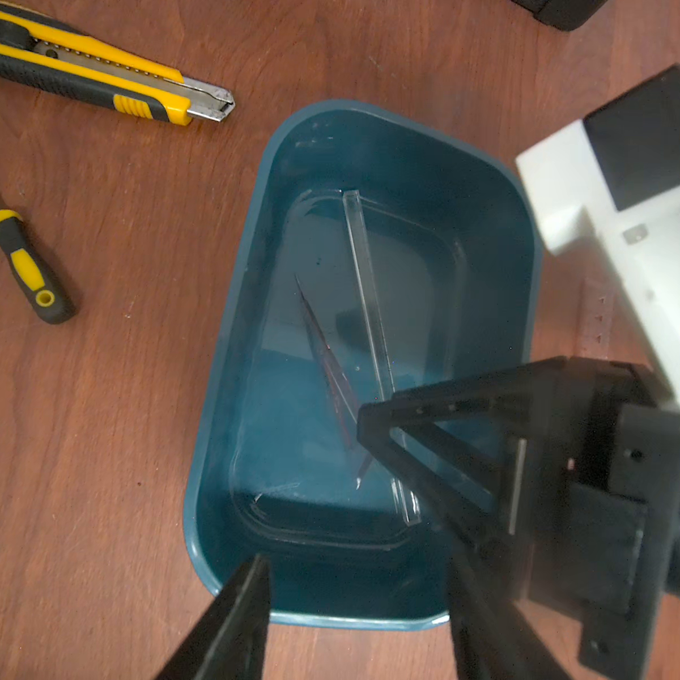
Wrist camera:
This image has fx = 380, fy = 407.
Q: Identify whether the end effector should move up or down in the wrist image to point at the storage box at <226, 329>.
(A) down
(B) up
A: B
Q: What's the left-right, up-down, front-back correction to get the jaws on the yellow utility knife at <62, 65>?
(A) left: 16.7 centimeters, up: 12.2 centimeters, forward: 19.1 centimeters
(B) right: 16.7 centimeters, down: 12.2 centimeters, forward: 19.1 centimeters
(C) left: 16.7 centimeters, down: 12.2 centimeters, forward: 19.1 centimeters
(D) right: 16.7 centimeters, up: 12.2 centimeters, forward: 19.1 centimeters
A: A
Q: What's the distance between the gripper's fingertips and the screwdriver at <26, 271>?
(A) 22.7 centimeters
(B) 11.4 centimeters
(C) 5.7 centimeters
(D) 2.9 centimeters
A: A
Q: The storage box at <226, 329> sideways from the fingers: how far?
(A) right: 6.5 centimeters
(B) left: 6.5 centimeters
A: B
Q: In gripper-forward terms, how far away is the storage box at <226, 329> from the tips?
(A) 15.2 centimeters
(B) 10.0 centimeters
A: B
